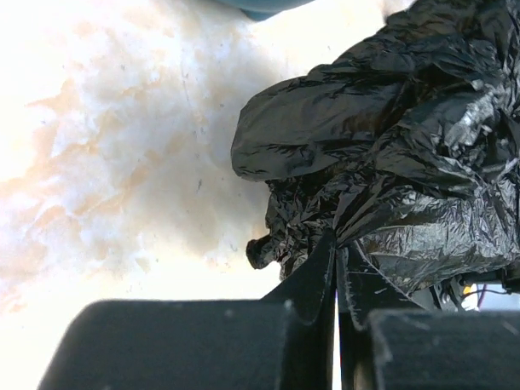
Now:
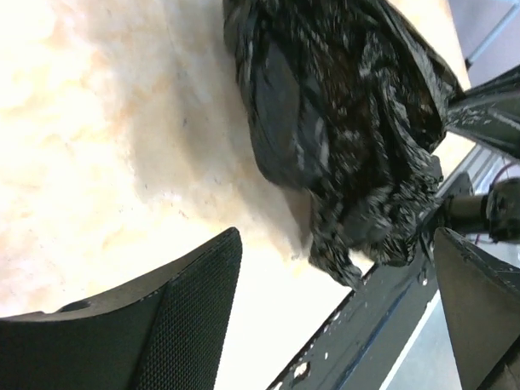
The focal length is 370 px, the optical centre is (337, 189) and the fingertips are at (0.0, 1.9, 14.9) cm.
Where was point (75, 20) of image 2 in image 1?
[86, 78]
